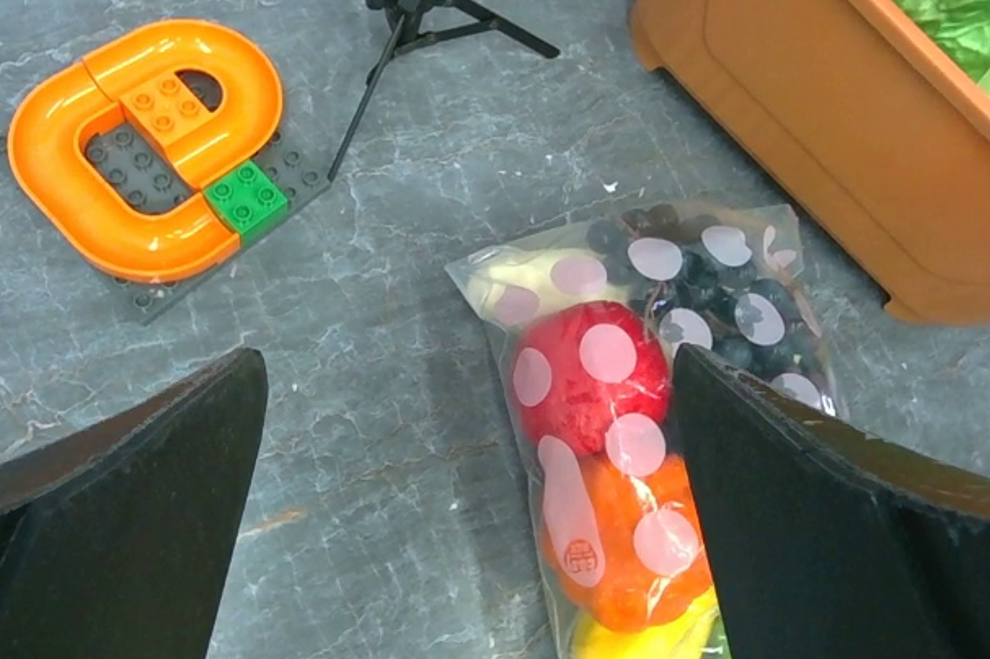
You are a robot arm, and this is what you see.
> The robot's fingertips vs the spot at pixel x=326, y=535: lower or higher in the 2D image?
higher
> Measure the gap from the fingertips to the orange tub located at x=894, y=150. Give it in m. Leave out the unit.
0.356
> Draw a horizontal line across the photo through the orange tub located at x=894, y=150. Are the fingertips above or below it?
below
